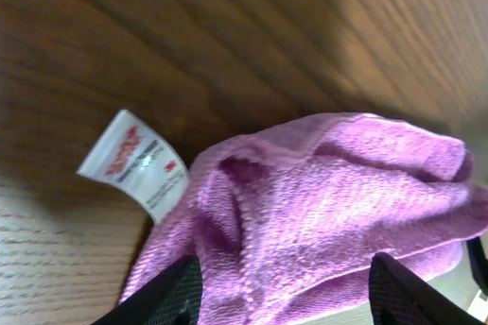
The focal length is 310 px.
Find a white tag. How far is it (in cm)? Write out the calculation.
Position in the image: (132, 162)
Edge pixels: (99, 139), (180, 197)
Size in the image = sqrt((180 - 99)^2 + (197 - 139)^2) = 100 px
Physical size ≈ 3.4 cm
Depth = focal length * physical size / size in the image = 310 * 3.4 / 100 = 10.5 cm
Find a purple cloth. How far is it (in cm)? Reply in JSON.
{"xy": [324, 191], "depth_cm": 14.3}
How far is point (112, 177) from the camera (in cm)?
9.8
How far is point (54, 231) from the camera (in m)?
0.093
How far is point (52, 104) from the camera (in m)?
0.081
